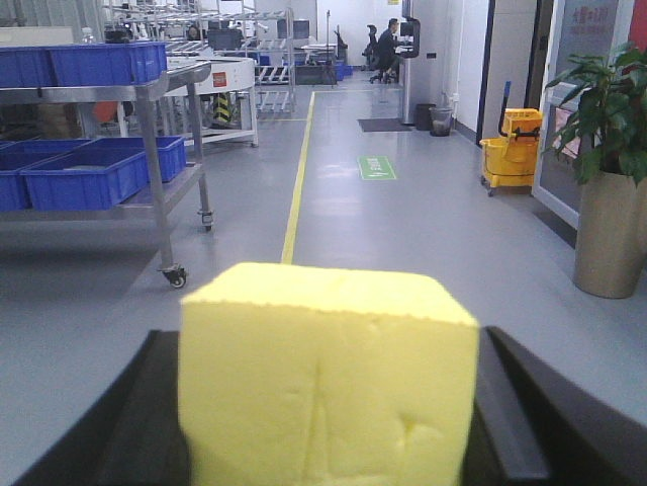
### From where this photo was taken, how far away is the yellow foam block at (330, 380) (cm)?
Maybe 8.6cm.

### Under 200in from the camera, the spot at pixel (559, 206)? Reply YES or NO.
YES

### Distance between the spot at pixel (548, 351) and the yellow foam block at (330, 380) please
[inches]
Around 73.2in, point to point.

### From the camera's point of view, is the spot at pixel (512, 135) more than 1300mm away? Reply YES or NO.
YES

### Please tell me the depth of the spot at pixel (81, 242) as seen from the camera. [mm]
About 2693mm.

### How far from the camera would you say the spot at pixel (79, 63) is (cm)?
I'd estimate 186.0cm.

